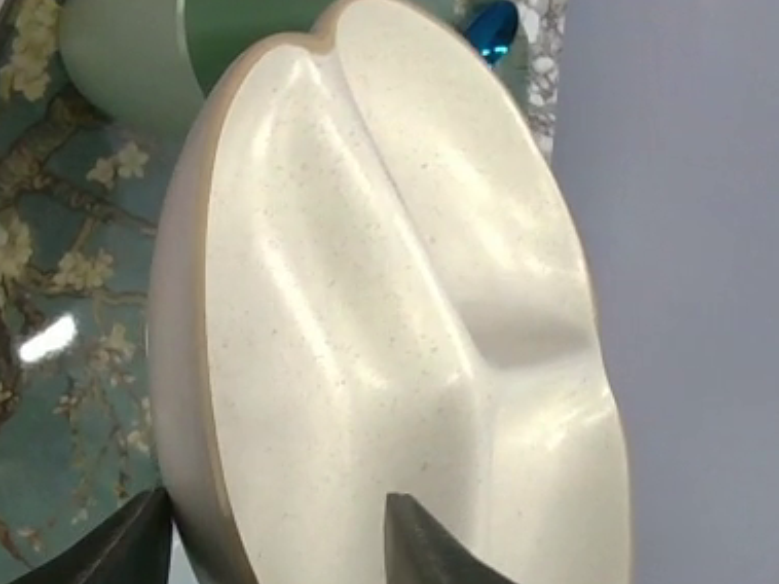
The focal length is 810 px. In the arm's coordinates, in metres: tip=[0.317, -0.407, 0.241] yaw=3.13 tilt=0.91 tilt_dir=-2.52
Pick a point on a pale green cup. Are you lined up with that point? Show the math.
Pale green cup: pixel (163, 15)
Going straight down, the gripper lands at: (265, 506)
Offset right in the image ~ 0.065 m, after correcting for the viewing angle (in raw pixels, the point is left of the landing spot)
Offset up in the image ~ 0.093 m
Image right, in the arm's axes = (cos(yaw), sin(yaw)) = (cos(3.13), sin(3.13)) = (-1.000, 0.012)
Image up, in the arm's axes = (-sin(yaw), cos(yaw)) = (-0.012, -1.000)
Move = offset right * image right + offset up * image up = 0.065 * (-1.000, 0.012) + 0.093 * (-0.012, -1.000) = (-0.066, -0.092) m
New position = tip + move = (0.317, -0.407) + (-0.066, -0.092) = (0.251, -0.499) m
Distance to move = sqrt((-0.066)**2 + (-0.092)**2) = 0.113 m
Lined up (within 0.02 m)? 0.113 >= 0.02, so no
